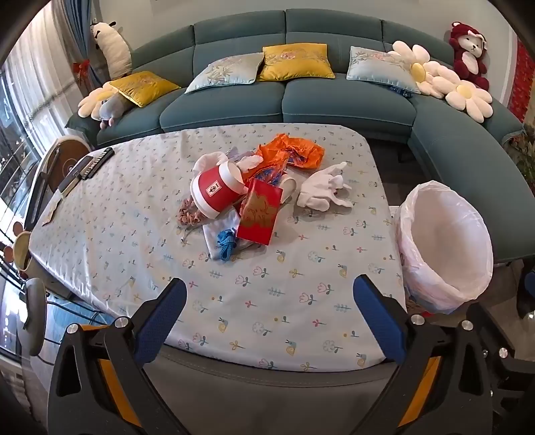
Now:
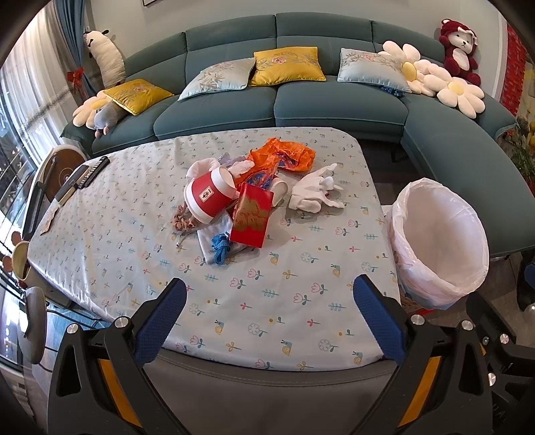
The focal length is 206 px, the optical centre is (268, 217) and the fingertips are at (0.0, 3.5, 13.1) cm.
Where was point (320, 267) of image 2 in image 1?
[327, 267]
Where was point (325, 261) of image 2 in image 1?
[332, 260]
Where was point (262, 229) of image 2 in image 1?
[269, 226]
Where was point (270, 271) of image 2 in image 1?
[276, 269]
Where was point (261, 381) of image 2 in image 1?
[265, 381]
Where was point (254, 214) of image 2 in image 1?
[262, 211]
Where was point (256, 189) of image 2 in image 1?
[265, 185]
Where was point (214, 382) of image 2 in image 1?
[216, 381]
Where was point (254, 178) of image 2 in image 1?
[263, 173]
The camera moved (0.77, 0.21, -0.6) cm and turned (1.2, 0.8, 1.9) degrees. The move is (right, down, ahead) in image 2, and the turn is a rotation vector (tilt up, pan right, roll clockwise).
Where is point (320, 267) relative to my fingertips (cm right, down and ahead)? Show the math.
Same point in image 1: (327, 267)
Lens distortion: small
Corrected for the turn = (327, 267) rotated by (-1.2, -0.8, -1.9) degrees = (326, 269)
Shift in x = 326 - 320 = 6 px, too small to triangulate
Estimated depth ≈ 30.1 cm
Right of the camera ≈ 8.1 cm
Down from the camera ≈ 7.7 cm
From the fingertips = (right, down, depth) - fingertips = (8.1, 7.7, 30.1) - (0.0, 3.5, 13.1) = (8.1, 4.2, 17.0) cm
Between the fingers? no
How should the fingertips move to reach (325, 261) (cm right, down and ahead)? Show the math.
Same point in image 1: (332, 260)
Lens distortion: small
Corrected for the turn = (332, 260) rotated by (-1.2, -0.8, -1.9) degrees = (331, 262)
Shift in x = 331 - 325 = 6 px, too small to triangulate
Estimated depth ≈ 30.6 cm
Right of the camera ≈ 9.0 cm
Down from the camera ≈ 6.8 cm
From the fingertips = (right, down, depth) - fingertips = (9.0, 6.8, 30.6) - (0.0, 3.5, 13.1) = (9.0, 3.3, 17.5) cm
Between the fingers? no
